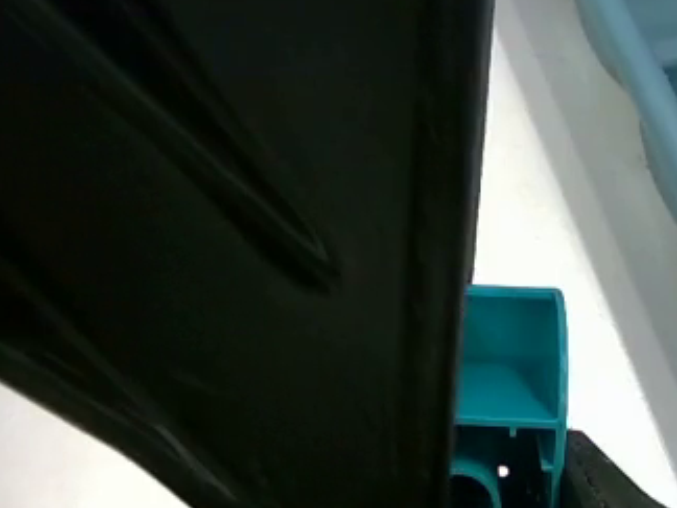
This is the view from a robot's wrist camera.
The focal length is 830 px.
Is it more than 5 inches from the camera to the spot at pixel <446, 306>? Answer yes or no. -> No.
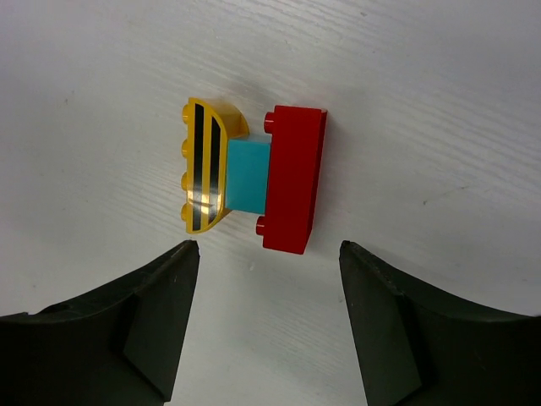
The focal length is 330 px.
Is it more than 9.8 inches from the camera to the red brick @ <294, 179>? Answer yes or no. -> No.
